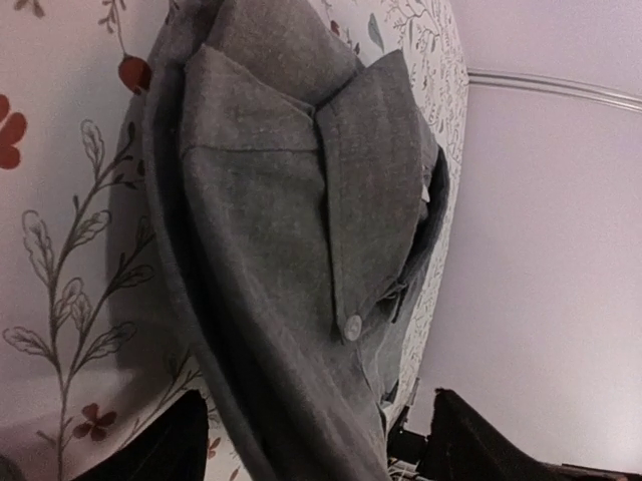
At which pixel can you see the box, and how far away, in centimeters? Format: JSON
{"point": null, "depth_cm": null}
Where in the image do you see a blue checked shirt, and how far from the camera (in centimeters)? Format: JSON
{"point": null, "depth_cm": null}
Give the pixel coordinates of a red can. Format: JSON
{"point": null}
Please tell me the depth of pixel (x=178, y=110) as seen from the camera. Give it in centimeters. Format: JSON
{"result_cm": 7.6}
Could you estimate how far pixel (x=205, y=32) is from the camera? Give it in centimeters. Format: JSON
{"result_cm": 8.2}
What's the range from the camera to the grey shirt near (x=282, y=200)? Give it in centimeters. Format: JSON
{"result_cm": 10.0}
